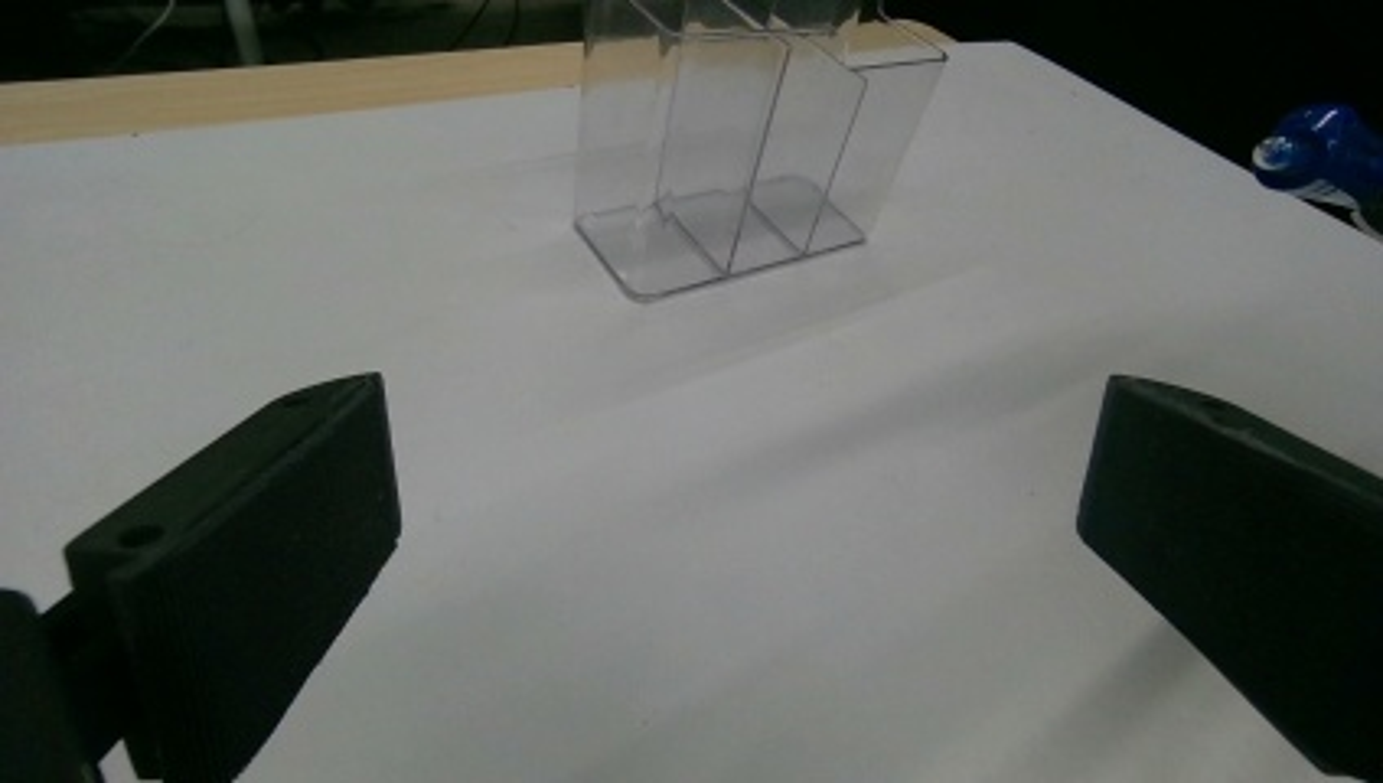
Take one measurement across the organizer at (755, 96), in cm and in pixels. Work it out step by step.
Actual span: about 13.3 cm
Edge pixels: (578, 150), (905, 150)
Apparent span = 905 - 578 = 327 px
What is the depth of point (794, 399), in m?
0.254
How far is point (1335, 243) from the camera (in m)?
0.421
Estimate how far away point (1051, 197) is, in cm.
39.4
